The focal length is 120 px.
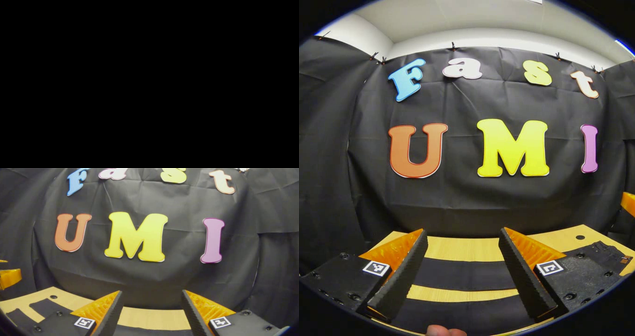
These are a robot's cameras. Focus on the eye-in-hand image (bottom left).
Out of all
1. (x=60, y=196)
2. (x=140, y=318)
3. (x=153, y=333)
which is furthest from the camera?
(x=60, y=196)

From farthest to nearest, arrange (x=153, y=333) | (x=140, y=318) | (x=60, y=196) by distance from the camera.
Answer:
1. (x=60, y=196)
2. (x=140, y=318)
3. (x=153, y=333)

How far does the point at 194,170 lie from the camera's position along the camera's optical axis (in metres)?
0.70

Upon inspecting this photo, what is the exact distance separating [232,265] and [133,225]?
0.71 metres

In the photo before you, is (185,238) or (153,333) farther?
(185,238)

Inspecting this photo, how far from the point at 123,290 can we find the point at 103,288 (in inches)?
4.99

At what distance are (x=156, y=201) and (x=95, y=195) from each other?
418 mm

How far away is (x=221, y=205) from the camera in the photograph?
0.67 meters

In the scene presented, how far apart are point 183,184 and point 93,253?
797 mm

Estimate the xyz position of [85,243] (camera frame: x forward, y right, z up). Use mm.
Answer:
(670, -398, 55)

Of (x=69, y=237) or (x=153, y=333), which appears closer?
(x=153, y=333)

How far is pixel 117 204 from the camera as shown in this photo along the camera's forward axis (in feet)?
2.19

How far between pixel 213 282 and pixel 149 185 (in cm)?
83.6

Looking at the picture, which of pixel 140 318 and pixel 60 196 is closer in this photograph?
pixel 140 318

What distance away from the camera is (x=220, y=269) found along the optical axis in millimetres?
670

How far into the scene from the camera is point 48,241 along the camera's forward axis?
0.65 meters

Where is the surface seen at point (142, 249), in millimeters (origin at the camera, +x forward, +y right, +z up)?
(668, -43, 17)

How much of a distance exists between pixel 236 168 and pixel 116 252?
1.47 meters

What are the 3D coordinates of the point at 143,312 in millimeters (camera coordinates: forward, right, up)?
(627, -38, -407)

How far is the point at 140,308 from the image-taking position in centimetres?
67.5

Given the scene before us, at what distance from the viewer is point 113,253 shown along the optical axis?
0.67m

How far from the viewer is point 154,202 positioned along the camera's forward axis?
2.194ft

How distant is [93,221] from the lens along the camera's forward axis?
66.8 centimetres
